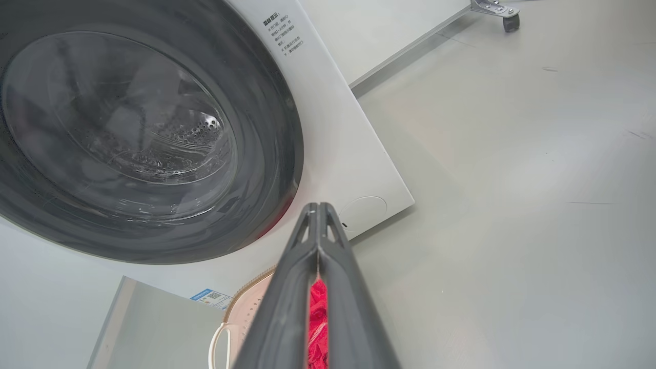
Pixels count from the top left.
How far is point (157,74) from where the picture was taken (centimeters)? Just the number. 33.5
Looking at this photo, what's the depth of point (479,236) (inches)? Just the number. 19.4
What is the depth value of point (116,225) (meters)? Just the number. 0.449
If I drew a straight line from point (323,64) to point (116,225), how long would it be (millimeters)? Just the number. 455
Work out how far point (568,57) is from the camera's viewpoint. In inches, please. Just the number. 24.7
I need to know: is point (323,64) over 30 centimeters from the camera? yes
